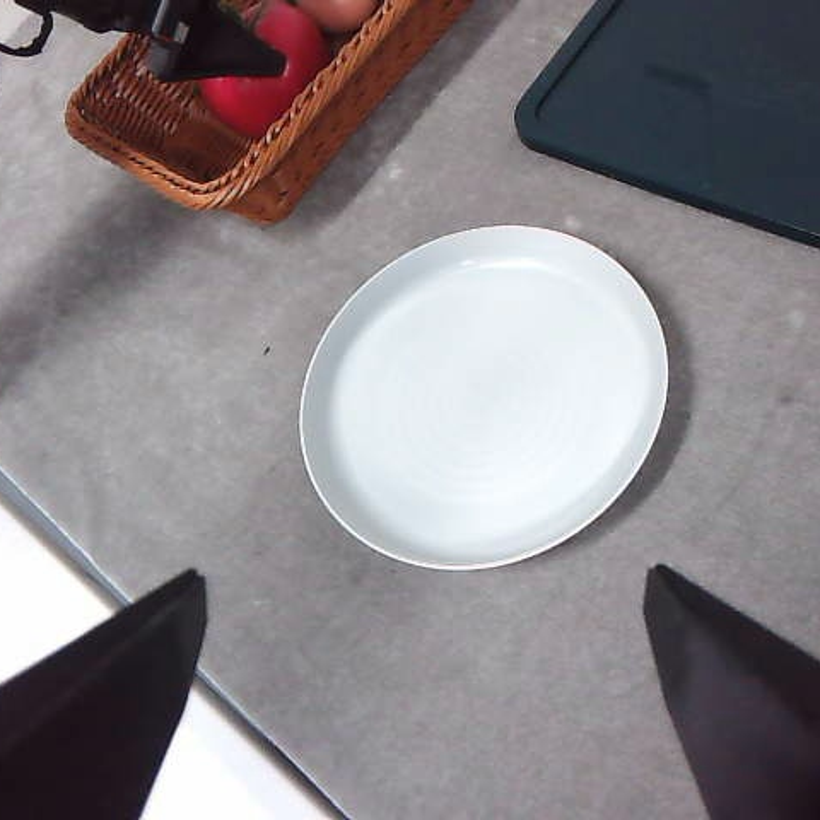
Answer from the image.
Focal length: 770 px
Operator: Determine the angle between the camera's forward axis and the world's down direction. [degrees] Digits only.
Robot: 33
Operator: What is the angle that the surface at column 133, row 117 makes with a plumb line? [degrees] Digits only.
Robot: 21
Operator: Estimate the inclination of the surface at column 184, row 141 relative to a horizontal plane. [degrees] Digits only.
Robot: 4
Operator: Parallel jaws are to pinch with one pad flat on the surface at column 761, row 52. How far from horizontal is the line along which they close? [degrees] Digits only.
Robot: 90
